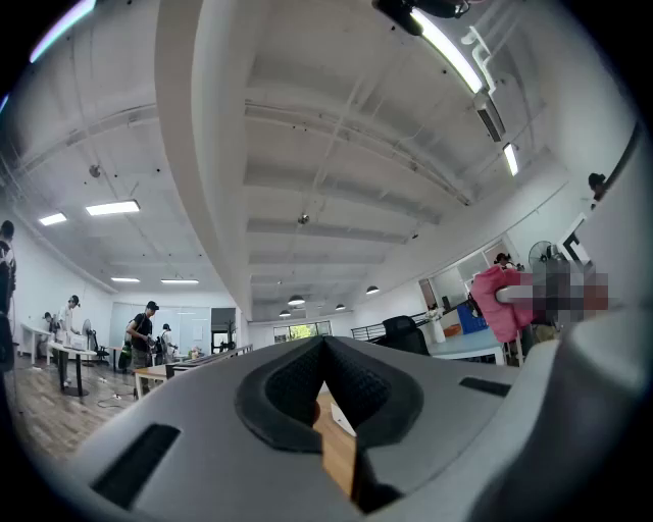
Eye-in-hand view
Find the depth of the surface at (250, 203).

2826 millimeters

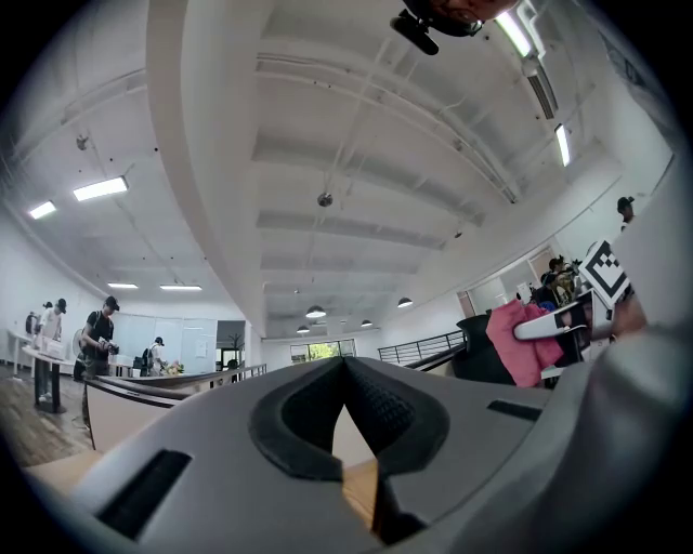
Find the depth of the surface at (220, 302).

4090 millimeters

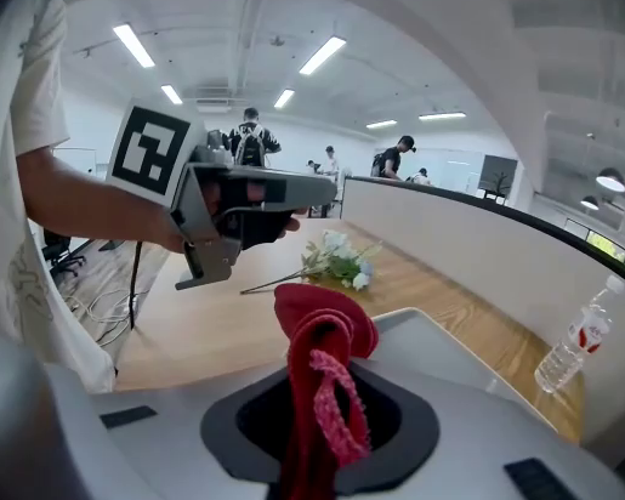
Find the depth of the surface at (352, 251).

437 millimeters

